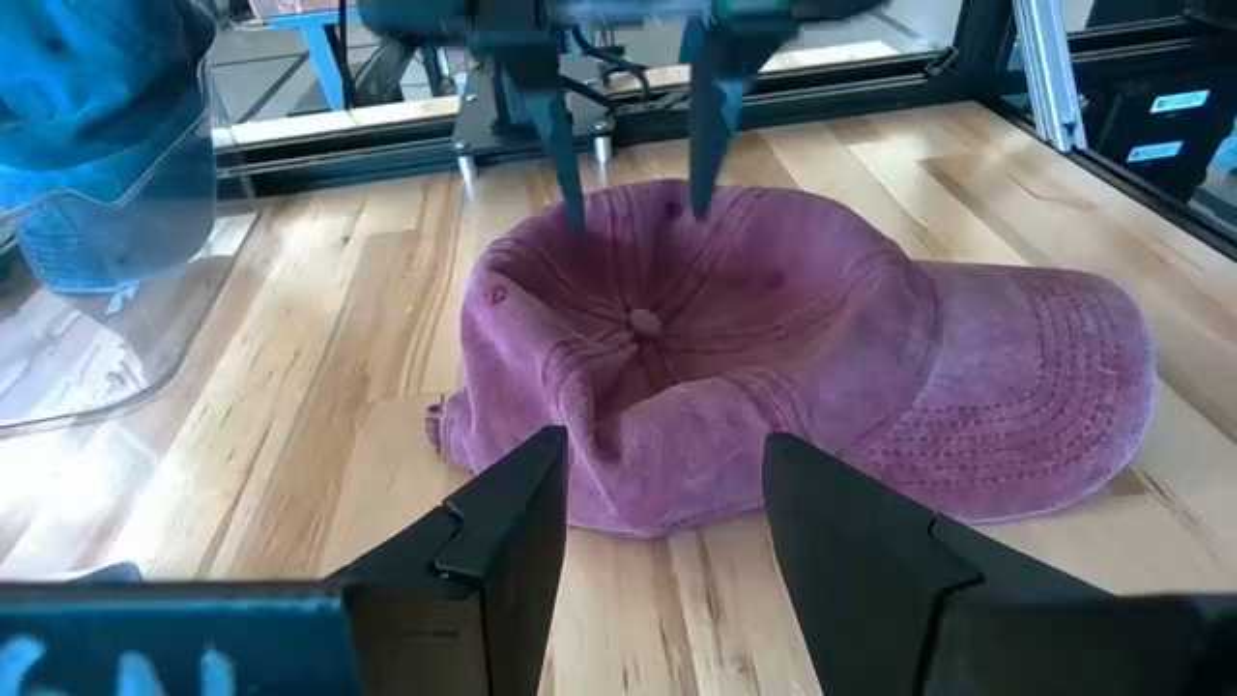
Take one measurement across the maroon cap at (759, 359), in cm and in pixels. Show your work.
True size ≈ 25.0 cm
Endpoints: (460, 359), (1152, 359)
Size in pixels = 1152 - 460 = 692 px
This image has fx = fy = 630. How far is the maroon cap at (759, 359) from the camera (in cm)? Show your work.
Depth = focal length · true size / size in pixels = 630 · 25.0 / 692 = 22.8 cm
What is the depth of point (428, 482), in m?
0.268
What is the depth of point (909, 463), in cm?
21.9
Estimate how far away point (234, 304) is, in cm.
39.2
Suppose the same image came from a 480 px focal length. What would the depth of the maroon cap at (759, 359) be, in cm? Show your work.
Depth = focal length · true size / size in pixels = 480 · 25.0 / 692 = 17.3 cm
